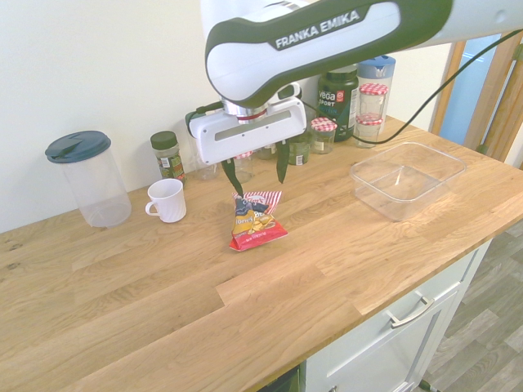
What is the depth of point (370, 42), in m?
0.280
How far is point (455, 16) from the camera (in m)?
0.259
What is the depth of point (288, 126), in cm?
57.3
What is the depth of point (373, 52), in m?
0.286
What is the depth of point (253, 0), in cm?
41.1
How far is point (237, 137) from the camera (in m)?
0.547
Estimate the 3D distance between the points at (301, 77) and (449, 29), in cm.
13.2
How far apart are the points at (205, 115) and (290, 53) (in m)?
0.236
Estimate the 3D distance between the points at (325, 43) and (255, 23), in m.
0.092
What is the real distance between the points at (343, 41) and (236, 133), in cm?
28.2
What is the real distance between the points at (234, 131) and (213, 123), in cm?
3.9
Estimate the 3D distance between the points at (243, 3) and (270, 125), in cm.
19.3
